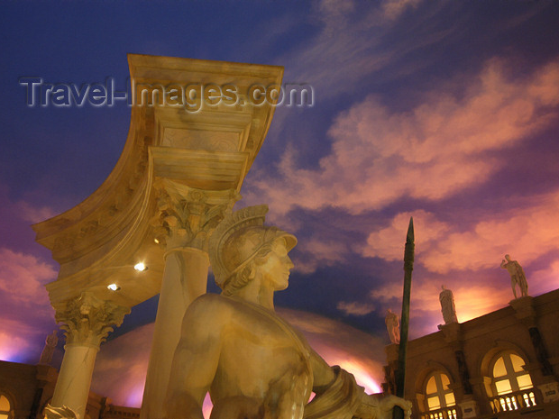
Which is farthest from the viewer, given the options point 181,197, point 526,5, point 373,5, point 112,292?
point 373,5

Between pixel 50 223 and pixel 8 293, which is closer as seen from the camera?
pixel 50 223

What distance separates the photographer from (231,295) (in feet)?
6.46

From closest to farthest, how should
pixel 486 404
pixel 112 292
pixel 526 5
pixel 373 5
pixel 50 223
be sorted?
1. pixel 112 292
2. pixel 50 223
3. pixel 486 404
4. pixel 526 5
5. pixel 373 5

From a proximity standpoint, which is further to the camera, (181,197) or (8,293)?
(8,293)

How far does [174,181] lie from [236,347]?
328cm

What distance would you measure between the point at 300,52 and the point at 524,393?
19.7 metres

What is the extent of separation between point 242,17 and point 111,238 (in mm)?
19943

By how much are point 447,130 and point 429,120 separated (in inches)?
42.3

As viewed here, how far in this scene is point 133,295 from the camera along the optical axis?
24.9 feet

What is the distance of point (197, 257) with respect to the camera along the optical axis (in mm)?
4487

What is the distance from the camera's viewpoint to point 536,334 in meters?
14.1

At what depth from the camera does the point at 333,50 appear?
22.8m

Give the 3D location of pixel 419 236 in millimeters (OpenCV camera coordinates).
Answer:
(7906, 1524, 22869)

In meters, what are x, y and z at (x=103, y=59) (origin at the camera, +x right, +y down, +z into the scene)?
(-9.34, -7.98, 21.61)

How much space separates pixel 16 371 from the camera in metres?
15.9

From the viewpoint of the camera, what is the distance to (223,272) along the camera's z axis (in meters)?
2.01

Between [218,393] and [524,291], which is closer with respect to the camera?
[218,393]

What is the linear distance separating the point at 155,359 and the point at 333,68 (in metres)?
21.6

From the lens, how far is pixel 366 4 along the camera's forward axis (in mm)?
22202

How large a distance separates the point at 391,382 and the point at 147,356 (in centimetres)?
1277

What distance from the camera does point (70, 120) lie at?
66.3ft

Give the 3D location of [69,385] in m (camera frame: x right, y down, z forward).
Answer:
(-3.58, 3.01, 6.98)
